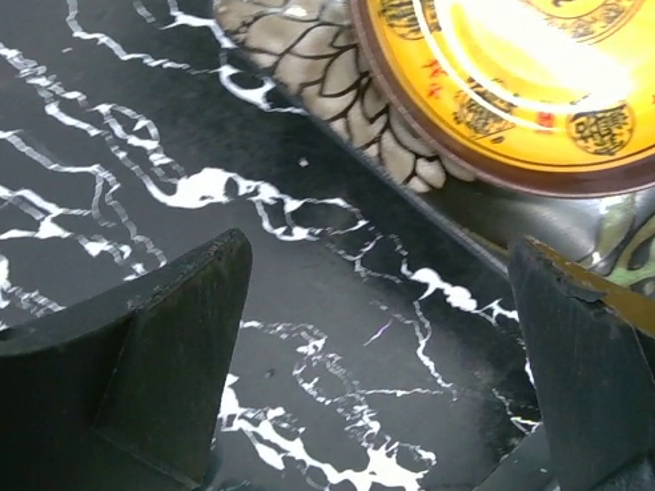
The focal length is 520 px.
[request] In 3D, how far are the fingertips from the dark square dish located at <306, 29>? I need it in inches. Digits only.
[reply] 3.1
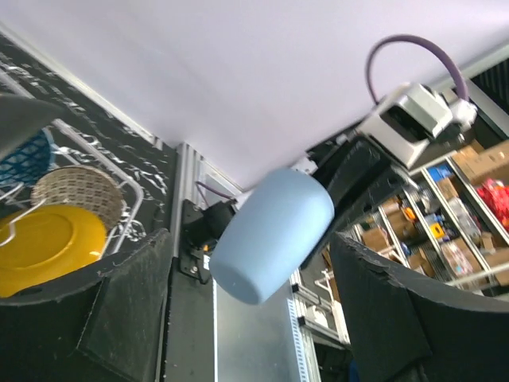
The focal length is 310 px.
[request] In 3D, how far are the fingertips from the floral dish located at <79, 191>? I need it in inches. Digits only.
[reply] 14.9
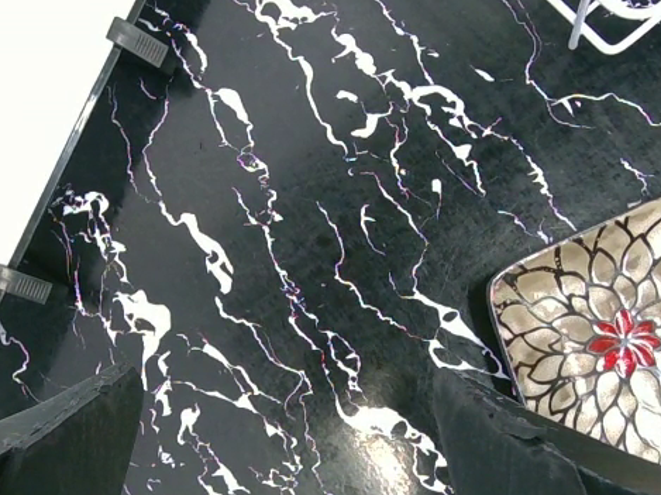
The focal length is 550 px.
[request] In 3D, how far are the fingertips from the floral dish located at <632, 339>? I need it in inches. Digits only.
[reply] 6.9
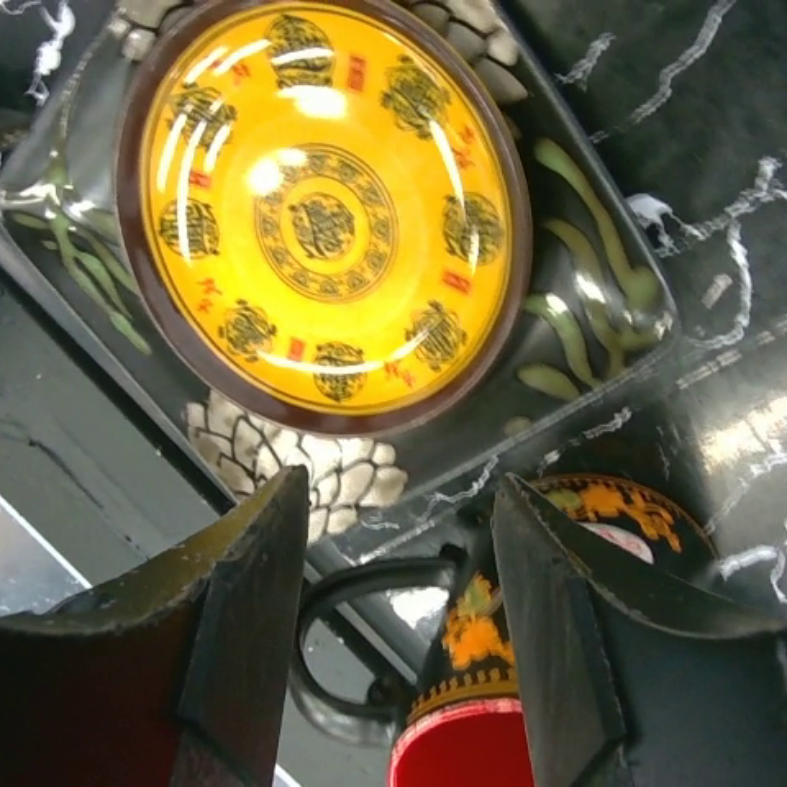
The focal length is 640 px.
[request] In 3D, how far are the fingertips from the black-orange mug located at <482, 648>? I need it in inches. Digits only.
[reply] 2.6
